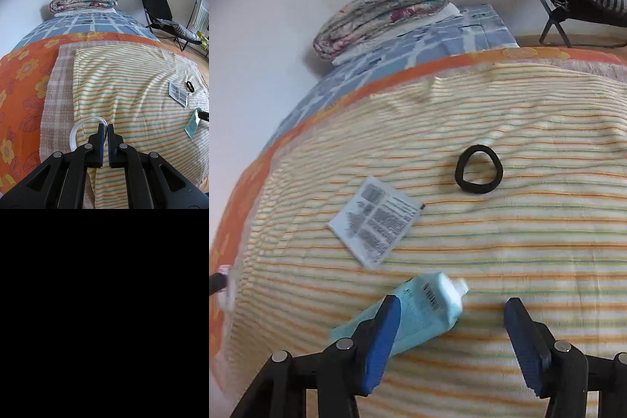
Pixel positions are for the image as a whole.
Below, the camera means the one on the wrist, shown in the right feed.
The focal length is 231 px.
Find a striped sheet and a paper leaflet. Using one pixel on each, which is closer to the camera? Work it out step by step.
Striped sheet: at (578, 241), depth: about 12.1 cm
Paper leaflet: at (376, 223), depth: about 17.0 cm
Comparison: 12.1 < 17.0
Closer: striped sheet
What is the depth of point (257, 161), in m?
0.515
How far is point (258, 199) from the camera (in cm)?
31.5
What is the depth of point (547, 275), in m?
0.120
